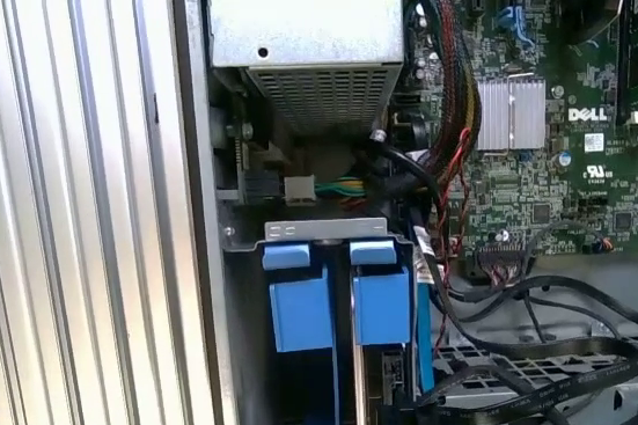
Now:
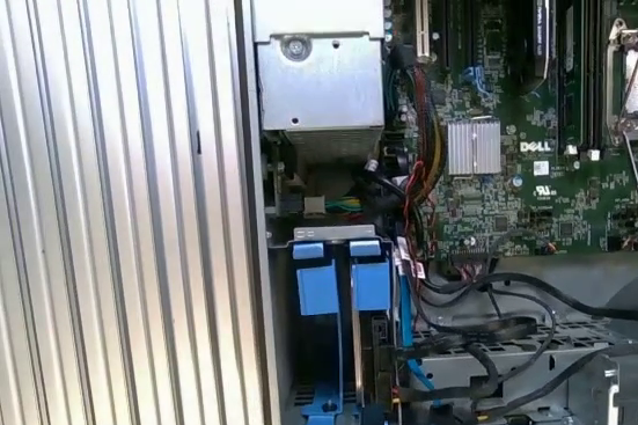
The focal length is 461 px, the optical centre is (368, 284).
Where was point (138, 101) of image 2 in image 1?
[74, 53]
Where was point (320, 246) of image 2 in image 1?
[304, 249]
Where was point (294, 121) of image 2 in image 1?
[262, 52]
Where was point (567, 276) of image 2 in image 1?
[620, 279]
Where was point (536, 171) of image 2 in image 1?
[588, 147]
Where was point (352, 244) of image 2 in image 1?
[354, 247]
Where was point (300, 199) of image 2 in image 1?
[277, 180]
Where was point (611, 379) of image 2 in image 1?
out of view
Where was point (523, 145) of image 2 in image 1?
[573, 112]
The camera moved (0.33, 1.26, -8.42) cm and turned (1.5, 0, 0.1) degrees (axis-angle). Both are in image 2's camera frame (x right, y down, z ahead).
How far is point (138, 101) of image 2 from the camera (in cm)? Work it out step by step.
Same point in image 1: (74, 53)
Lens distortion: small
Without the rotation = (74, 53) rotated by (-1.5, 0, -0.1) degrees = (77, 68)
Disparity in x = 77 - 138 = -61 px
Pixels from centre = 77 - 368 = -291 px
Depth = (focal length * move right - pixels from centre * move ahead) / disparity = (461 * 0.33 - (-291) * (-8.42)) / (-61) = (152.13 - 2450.22) / (-61) = -2298.09 / (-61) = 37.7 cm
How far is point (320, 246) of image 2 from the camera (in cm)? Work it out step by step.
Same point in image 1: (304, 249)
Lens distortion: small
Without the rotation = (304, 249) rotated by (-1.5, 0, -0.1) degrees = (304, 261)
Disparity in x = 304 - 320 = -16 px
Pixels from centre = 304 - 368 = -64 px
Depth = (focal length * move right - pixels from centre * move ahead) / disparity = (461 * 0.33 - (-64) * (-8.42)) / (-16) = (152.13 - 538.88) / (-16) = -386.75 / (-16) = 24.2 cm
